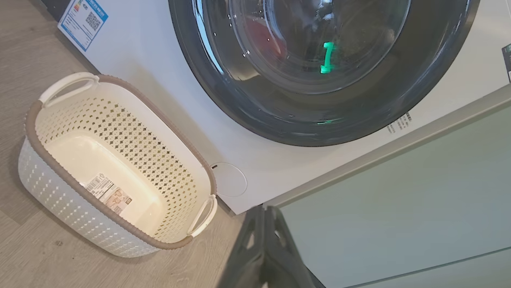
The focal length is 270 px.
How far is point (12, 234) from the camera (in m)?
0.391
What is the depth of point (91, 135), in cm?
54.7
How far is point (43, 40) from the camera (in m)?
0.567
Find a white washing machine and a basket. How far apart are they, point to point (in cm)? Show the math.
White washing machine: at (294, 79), depth ≈ 53.1 cm
Basket: at (113, 171), depth ≈ 56.3 cm
Gap in the image plane ≈ 42.1 cm
Depth gap = 56.3 - 53.1 = 3.2 cm
Distance = √(gap in the image plane² + depth gap²) = √(42.1² + 3.2²) = 42.2 cm
